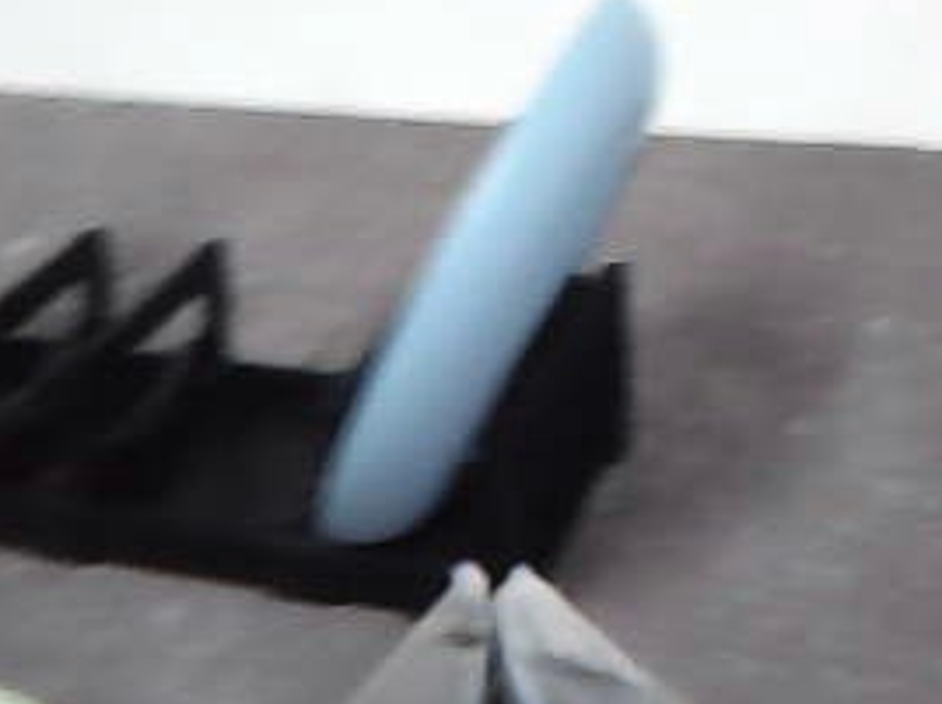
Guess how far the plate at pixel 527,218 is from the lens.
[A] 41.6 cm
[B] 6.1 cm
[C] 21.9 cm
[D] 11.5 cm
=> [A] 41.6 cm
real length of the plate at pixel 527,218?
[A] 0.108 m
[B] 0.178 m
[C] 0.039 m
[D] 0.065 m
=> [B] 0.178 m
